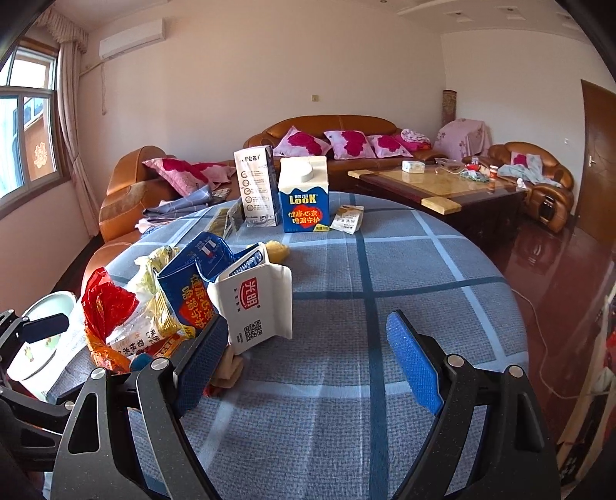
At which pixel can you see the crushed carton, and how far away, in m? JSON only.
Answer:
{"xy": [254, 304], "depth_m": 0.160}

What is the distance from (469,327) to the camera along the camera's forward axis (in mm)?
162

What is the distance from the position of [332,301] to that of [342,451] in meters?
0.143

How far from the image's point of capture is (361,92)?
260.7cm

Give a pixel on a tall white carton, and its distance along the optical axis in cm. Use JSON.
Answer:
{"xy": [256, 189], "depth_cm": 36.3}

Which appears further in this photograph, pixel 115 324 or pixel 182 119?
pixel 182 119

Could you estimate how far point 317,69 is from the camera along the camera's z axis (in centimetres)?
230.7

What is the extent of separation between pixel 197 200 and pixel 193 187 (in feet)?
1.456

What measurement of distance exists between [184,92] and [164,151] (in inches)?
28.12

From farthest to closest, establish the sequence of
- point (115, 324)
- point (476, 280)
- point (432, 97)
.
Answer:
point (432, 97) → point (476, 280) → point (115, 324)

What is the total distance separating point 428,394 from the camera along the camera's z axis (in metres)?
0.063

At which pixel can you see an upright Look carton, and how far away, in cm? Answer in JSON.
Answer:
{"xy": [304, 196], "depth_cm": 33.8}

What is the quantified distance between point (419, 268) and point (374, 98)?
3.364 m

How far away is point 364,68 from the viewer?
8.061 feet

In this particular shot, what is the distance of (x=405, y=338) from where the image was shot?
8.9 cm

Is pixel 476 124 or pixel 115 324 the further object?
pixel 476 124

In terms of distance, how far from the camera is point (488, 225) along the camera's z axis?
3.599 feet

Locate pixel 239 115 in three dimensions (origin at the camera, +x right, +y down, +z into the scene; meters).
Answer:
(-0.735, -1.540, 2.292)

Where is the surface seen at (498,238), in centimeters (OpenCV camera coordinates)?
(133.7, -9.6, 123.9)

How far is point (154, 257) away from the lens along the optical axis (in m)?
0.258
